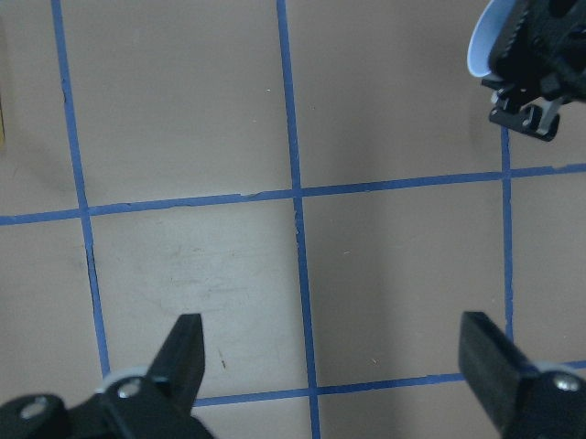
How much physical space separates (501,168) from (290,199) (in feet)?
0.788

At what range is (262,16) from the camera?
45.7 cm

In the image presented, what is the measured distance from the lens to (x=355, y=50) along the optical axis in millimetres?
464

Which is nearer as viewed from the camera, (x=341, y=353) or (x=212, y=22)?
(x=212, y=22)

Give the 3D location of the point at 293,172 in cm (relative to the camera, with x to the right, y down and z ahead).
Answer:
(-0.8, -5.1, 47.7)

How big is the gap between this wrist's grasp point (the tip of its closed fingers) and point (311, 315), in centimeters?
34.5

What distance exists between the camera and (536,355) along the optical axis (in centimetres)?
51.0

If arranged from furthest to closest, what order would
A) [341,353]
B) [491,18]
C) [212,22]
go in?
[341,353] > [212,22] > [491,18]

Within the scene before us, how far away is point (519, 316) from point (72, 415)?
1.692ft

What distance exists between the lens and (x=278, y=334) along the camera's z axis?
49.8 centimetres

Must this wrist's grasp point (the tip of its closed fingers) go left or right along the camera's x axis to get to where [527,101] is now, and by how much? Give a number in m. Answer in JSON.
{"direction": "right", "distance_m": 0.176}

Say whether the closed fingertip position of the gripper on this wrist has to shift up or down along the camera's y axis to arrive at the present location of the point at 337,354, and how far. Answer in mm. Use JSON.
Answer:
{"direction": "down", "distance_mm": 121}

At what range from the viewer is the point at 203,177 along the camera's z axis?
47.5 centimetres

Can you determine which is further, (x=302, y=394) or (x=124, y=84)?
(x=302, y=394)

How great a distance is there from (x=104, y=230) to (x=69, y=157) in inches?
3.48

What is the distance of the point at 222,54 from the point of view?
1.510 feet

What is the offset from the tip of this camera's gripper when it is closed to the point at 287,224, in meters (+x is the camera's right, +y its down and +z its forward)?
(-0.026, -0.032, 0.324)

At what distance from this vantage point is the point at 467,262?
0.494m

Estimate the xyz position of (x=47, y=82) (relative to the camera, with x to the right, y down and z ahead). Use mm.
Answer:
(-272, -146, 458)

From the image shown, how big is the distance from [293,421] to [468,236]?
0.300 m

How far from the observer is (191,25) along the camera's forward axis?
456mm

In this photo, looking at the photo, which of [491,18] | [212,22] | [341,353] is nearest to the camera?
[491,18]

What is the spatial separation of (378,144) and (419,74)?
0.286 ft

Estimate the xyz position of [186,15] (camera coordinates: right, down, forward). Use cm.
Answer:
(-12.2, -21.7, 45.5)

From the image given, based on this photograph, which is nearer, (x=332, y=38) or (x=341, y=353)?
(x=332, y=38)

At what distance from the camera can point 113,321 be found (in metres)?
0.491

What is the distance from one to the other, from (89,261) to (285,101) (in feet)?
0.928
